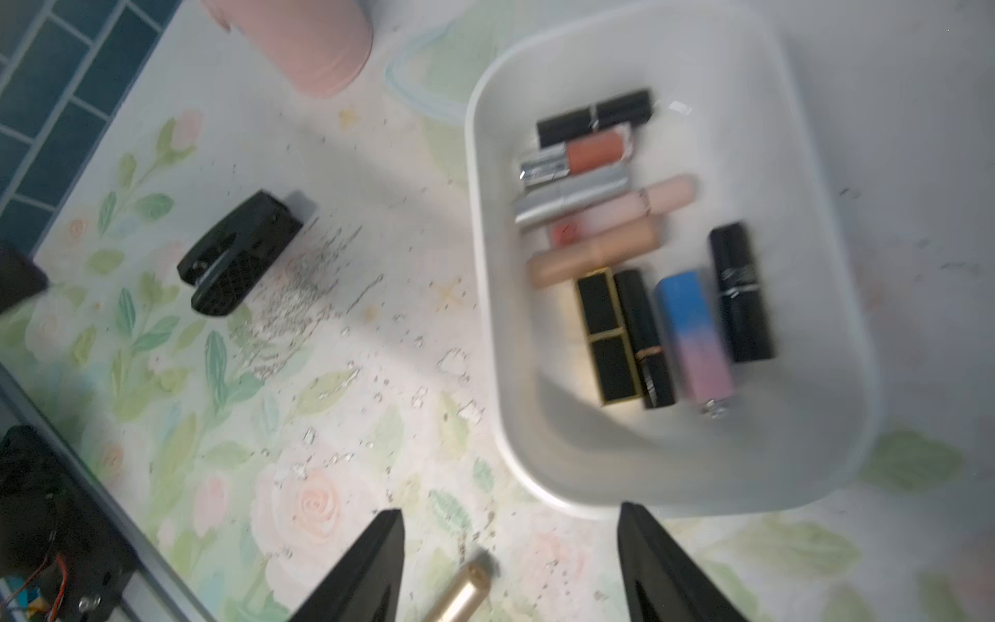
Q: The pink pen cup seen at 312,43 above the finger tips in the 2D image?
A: Yes.
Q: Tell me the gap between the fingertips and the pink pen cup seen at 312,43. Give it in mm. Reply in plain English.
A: The gap is 355 millimetres.
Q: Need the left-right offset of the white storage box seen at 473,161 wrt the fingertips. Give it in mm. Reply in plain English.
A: Best guess: 18 millimetres to the left.
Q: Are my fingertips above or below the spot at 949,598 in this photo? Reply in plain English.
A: The fingertips appear above the spot at 949,598 in the photo.
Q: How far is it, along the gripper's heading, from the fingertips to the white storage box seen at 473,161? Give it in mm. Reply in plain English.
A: Around 151 millimetres forward.
